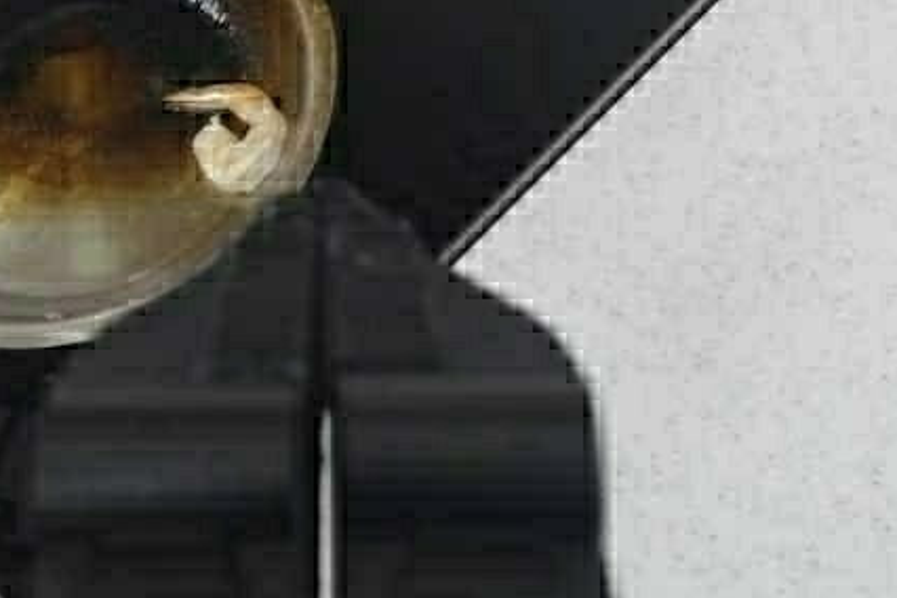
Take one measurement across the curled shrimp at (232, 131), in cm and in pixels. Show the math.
True size ≈ 3.6 cm
Edges: (194, 152), (277, 107)
Size in pixels = √((277 − 194)² + (152 − 107)²) = 94 px
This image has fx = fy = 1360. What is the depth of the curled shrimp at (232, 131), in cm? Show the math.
Distance from the camera = focal length × true size / size in pixels = 1360 × 3.6 / 94 = 52.1 cm
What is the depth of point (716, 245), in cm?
48.4
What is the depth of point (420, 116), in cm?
51.4
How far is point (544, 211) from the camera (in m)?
0.49
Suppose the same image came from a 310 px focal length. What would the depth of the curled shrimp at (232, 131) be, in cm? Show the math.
Distance from the camera = focal length × true size / size in pixels = 310 × 3.6 / 94 = 11.9 cm
